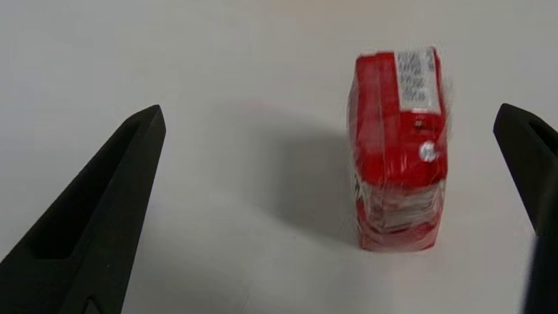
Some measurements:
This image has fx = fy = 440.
lens-to-milk at (399, 150) distance ... 131 millimeters
point (426, 67) observed depth ... 142 millimeters
point (261, 151) depth ... 242 millimeters
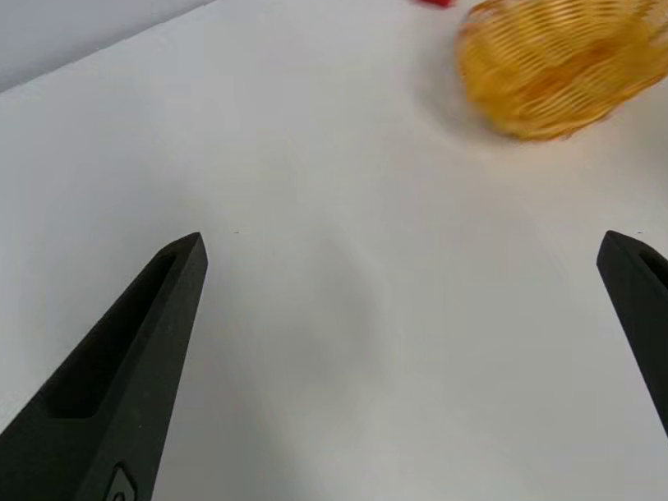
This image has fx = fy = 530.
lens-to-basket at (575, 49) distance ... 359 millimeters
point (387, 393) observed depth ... 291 millimeters
point (653, 445) depth ... 258 millimeters
